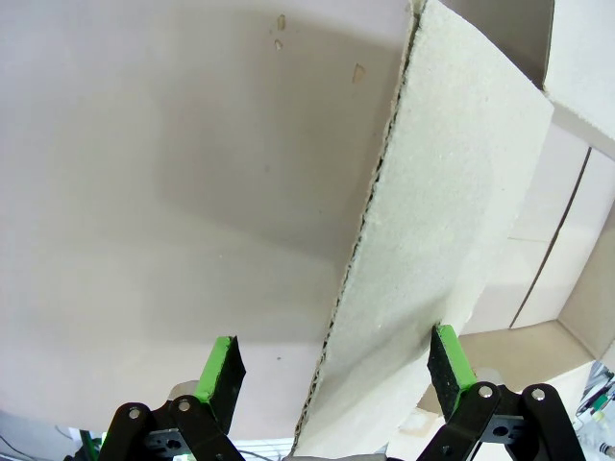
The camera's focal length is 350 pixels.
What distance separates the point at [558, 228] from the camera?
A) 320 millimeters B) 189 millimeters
A)
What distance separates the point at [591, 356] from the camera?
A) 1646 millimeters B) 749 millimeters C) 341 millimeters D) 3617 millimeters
C)
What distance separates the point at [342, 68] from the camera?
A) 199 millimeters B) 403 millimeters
A)
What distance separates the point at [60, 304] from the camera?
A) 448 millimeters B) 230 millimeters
B)
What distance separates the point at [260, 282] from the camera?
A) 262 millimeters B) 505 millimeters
A)
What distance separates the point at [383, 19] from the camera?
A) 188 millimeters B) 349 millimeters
A)
